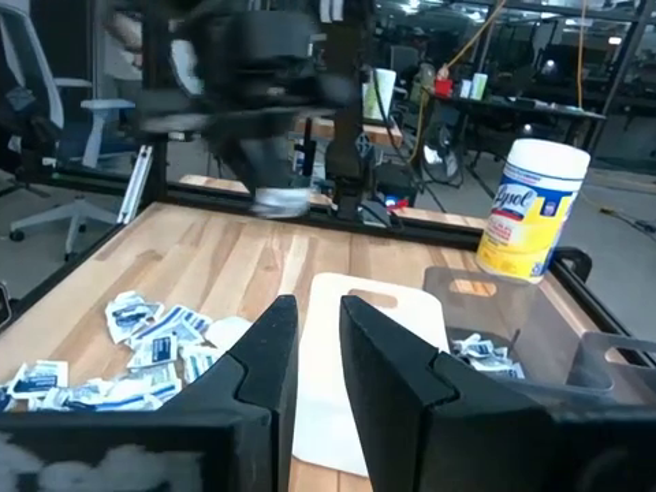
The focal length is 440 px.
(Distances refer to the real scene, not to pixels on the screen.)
Straight-line distance, the point at (40, 141) to the point at (375, 394): 94.0 cm.
Seen from the camera, of the point at (172, 388) and the point at (511, 327) the further one is the point at (511, 327).
The camera's distance to the point at (518, 51) comes out to 401.4 cm.
Along the camera's viewing axis, the point at (559, 34) is 393.5 cm out.
The distance separating the point at (511, 327) and the point at (172, 388) is roughly 42.2 cm.
The range from the camera to the point at (40, 141) is 80.0 cm.
Seen from the camera, the point at (375, 394) lies at a depth of 8.4 cm.
